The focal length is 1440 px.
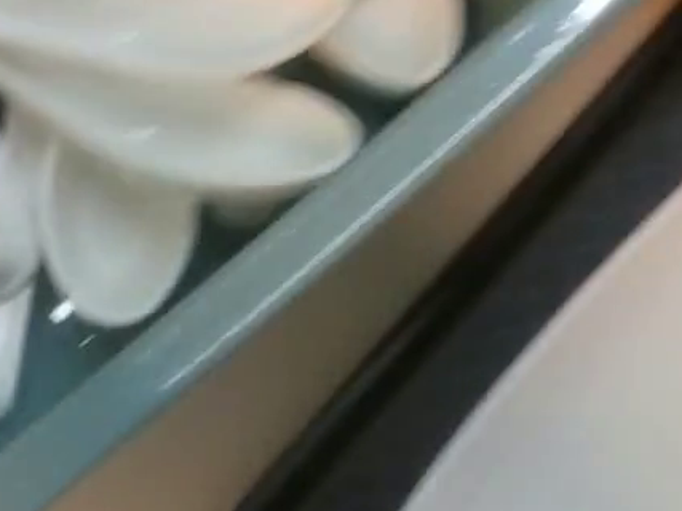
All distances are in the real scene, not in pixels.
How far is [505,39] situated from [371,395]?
10.9cm

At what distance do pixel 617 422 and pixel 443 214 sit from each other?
0.235 feet

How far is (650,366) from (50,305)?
157 mm

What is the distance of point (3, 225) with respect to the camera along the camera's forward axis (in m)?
0.367

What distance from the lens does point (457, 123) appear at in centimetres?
30.1

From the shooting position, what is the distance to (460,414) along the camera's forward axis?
1.227ft

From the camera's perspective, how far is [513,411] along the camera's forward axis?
374 millimetres

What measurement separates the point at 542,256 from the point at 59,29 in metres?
0.136

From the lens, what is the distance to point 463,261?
1.252 ft

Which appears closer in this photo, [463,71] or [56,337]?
[463,71]

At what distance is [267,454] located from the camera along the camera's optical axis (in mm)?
372

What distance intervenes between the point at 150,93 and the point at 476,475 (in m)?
0.128

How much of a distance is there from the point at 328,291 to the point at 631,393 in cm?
8.4

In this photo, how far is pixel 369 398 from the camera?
1.229 feet

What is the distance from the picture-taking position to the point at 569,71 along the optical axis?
0.392 meters

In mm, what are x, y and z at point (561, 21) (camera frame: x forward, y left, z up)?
(307, -46, 49)

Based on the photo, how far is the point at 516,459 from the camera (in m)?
0.371

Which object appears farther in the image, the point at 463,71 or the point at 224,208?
the point at 224,208

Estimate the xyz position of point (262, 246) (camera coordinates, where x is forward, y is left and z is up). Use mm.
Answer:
(297, 16, 2)

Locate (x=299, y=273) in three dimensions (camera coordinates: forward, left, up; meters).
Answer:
(0.294, 0.008, -0.004)
